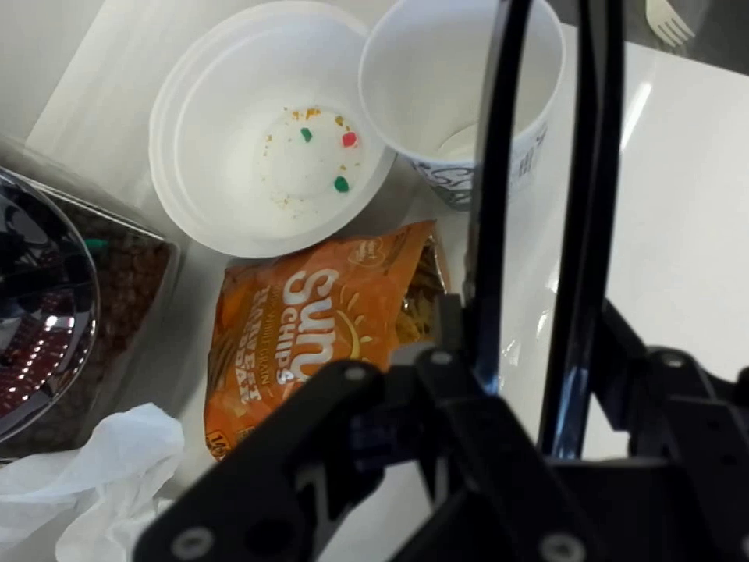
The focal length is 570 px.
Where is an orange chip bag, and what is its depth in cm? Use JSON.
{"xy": [327, 305], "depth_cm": 27.0}
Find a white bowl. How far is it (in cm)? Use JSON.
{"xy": [243, 178], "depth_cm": 38.2}
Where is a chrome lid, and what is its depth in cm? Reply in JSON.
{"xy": [4, 278], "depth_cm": 23.6}
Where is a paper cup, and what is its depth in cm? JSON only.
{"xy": [424, 59], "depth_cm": 28.5}
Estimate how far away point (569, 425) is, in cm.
15.4
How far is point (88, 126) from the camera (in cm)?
42.3
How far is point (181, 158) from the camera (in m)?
0.346
